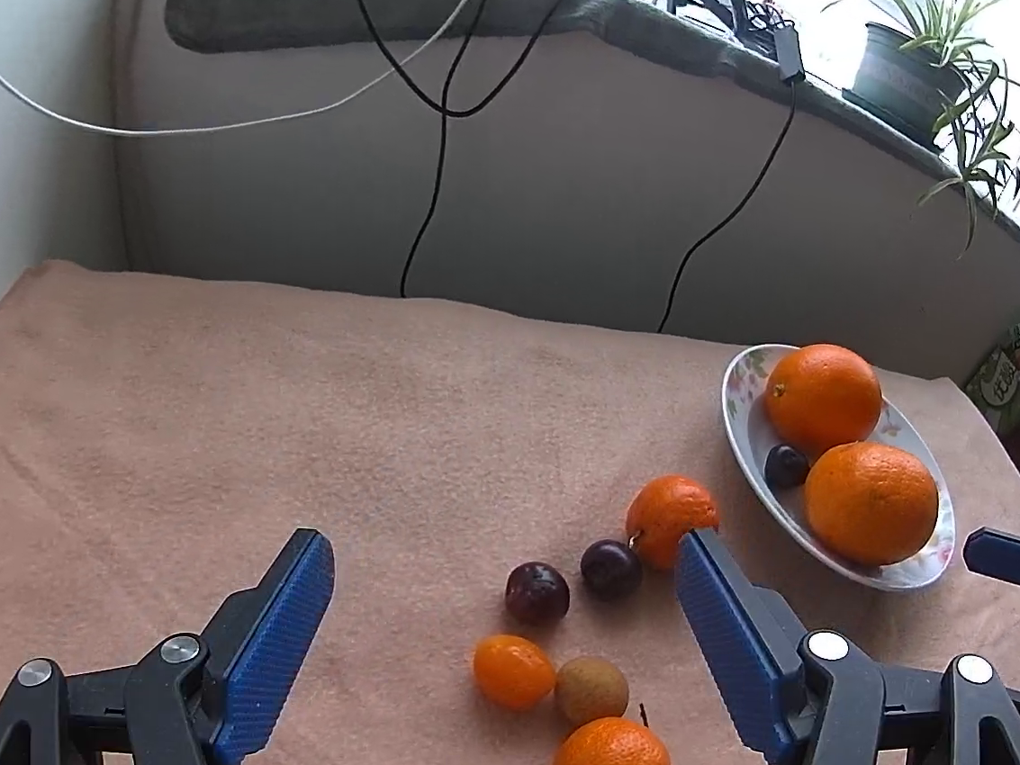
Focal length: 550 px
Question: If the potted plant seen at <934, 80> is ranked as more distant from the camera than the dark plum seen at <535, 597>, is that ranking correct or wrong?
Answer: correct

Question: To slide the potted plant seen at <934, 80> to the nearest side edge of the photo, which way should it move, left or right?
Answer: right

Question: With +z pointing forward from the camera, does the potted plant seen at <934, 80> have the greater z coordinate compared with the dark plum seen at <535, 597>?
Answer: yes

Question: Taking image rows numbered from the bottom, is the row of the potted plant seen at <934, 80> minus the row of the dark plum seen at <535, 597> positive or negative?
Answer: positive

